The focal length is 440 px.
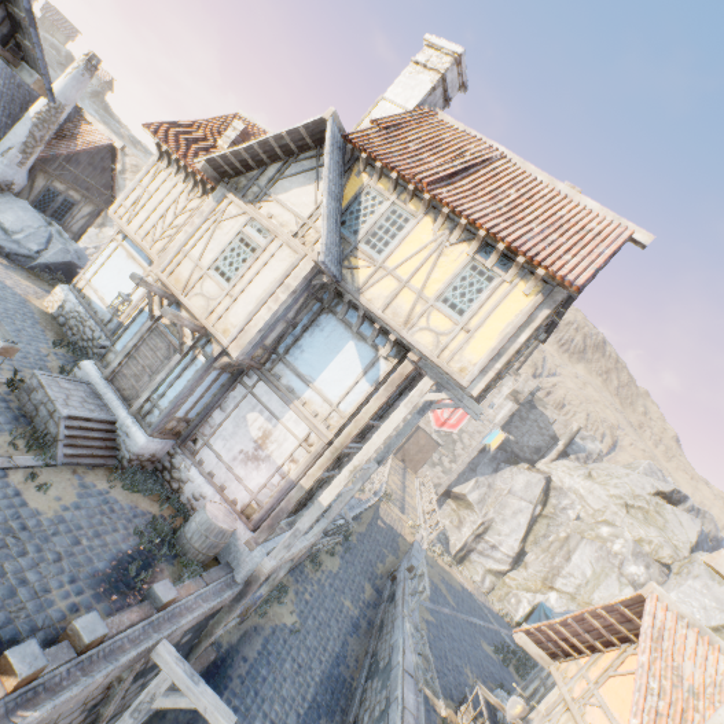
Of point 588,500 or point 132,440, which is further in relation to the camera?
point 588,500

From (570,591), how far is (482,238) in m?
35.2

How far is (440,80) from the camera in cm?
1311

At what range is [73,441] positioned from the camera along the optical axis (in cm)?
964

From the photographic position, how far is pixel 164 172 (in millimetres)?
14300

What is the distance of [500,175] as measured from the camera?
464 inches

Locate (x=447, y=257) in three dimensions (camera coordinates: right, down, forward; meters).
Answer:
(1.97, -2.44, 10.24)

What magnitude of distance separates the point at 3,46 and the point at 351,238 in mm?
7353

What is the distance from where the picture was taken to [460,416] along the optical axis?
4403 cm

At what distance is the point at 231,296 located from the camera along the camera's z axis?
10.9 m

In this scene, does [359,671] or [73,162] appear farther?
[73,162]

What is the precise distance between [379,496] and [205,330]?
60.9ft

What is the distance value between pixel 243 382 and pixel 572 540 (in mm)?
37505

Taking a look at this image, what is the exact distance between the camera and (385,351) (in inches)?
421

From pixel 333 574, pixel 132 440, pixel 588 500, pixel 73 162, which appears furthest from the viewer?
pixel 588 500

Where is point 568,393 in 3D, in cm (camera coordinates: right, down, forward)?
(3672, 549, 7997)

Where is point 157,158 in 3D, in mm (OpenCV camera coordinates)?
(-6888, -6856, 14421)

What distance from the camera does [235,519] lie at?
10.4 m

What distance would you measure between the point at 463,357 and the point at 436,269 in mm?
2170

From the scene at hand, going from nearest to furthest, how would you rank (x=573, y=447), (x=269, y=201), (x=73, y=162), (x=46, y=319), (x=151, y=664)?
(x=151, y=664), (x=269, y=201), (x=46, y=319), (x=73, y=162), (x=573, y=447)

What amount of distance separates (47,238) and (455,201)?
16.7 m

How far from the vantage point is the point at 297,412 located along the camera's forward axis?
11.0m

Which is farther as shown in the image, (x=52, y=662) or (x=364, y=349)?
(x=364, y=349)
